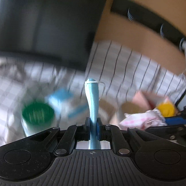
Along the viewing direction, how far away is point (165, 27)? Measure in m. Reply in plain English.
Along the camera's viewing axis, point (165, 27) is 0.298 m out.
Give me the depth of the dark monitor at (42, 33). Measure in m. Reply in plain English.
In this image, the depth of the dark monitor at (42, 33) is roughly 0.243 m.
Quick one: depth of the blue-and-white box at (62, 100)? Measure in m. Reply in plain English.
The camera is separated from the blue-and-white box at (62, 100) by 0.264 m.
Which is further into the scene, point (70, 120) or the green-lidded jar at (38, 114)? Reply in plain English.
Seen from the camera, of point (70, 120) and the green-lidded jar at (38, 114) the further one is point (70, 120).
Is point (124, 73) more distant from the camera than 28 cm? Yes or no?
yes
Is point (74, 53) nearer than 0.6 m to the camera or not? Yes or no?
yes
